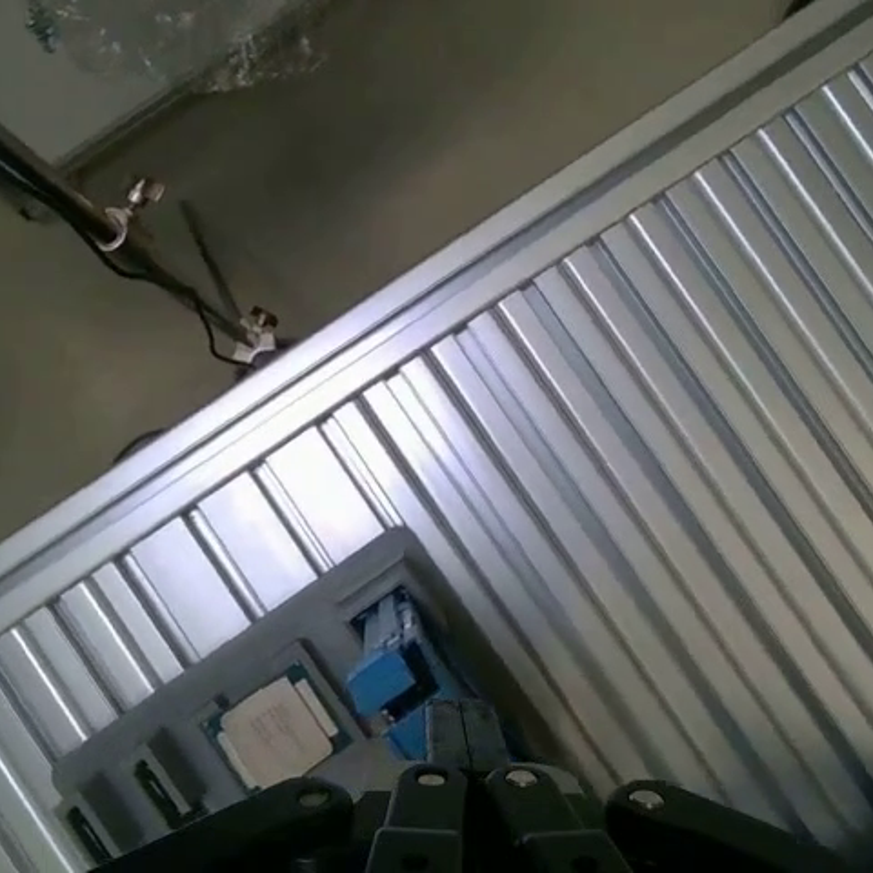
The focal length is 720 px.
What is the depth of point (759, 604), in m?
0.346
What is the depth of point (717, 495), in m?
0.350
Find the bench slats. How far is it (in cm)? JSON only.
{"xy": [695, 453], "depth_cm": 35.1}
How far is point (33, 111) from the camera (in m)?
1.074
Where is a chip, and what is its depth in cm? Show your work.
Location: (270, 737)
Edge pixels: (226, 758), (321, 701)
Apparent size = √((321 − 226)² + (758 − 701)²) = 111 px
Actual size ≈ 5.0 cm
Depth = focal length × actual size ÷ apparent size = 720 × 5.0 ÷ 111 = 32.4 cm
